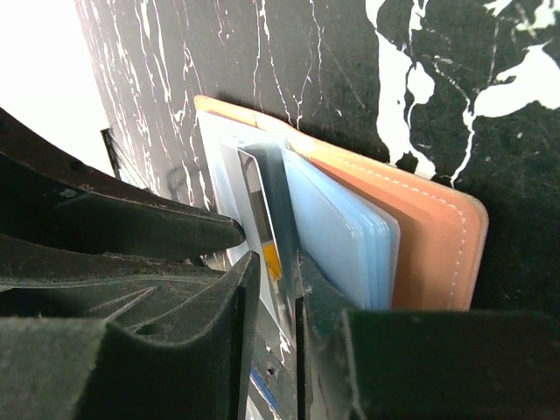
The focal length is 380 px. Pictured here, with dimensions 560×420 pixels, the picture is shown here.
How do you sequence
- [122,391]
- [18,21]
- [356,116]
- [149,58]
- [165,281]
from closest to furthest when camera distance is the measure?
[122,391]
[356,116]
[165,281]
[149,58]
[18,21]

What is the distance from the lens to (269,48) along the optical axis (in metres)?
0.134

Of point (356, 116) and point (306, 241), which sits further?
point (306, 241)

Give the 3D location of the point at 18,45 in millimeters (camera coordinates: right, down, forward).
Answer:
(-352, -222, 520)

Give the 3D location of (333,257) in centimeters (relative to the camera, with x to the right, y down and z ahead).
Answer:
(1.6, 1.4, 11.3)

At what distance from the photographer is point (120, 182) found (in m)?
0.180

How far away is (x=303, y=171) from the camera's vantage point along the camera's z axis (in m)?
0.123

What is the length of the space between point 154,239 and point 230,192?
4.5cm

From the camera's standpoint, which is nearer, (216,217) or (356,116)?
(356,116)

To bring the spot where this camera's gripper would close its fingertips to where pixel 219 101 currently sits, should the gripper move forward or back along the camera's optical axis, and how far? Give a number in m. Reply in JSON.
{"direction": "forward", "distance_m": 0.034}

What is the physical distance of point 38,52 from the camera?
53.4cm

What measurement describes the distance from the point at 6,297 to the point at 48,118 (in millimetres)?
527

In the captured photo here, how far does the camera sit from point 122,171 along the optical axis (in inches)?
24.81

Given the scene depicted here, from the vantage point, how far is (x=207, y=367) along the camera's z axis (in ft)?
0.216

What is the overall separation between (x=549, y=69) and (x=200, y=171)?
0.704 ft

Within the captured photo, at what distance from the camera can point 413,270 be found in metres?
0.097

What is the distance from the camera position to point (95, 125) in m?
0.619

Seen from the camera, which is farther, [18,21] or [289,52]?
[18,21]

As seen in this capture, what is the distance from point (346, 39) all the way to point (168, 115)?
0.205 metres

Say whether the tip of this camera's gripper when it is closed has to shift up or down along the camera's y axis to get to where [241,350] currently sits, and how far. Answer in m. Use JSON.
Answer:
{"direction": "down", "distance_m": 0.022}

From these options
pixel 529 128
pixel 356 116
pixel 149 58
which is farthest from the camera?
pixel 149 58

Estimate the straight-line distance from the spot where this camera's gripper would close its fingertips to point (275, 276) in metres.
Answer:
0.023

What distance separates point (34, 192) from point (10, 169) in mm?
13

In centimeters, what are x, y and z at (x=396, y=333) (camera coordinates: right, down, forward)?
(1.0, 1.1, 3.3)

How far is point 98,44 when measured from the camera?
44.0 cm

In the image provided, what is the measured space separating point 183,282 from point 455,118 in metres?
0.123

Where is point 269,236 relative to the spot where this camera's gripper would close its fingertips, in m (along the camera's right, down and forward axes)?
(-0.002, -0.008, 0.007)
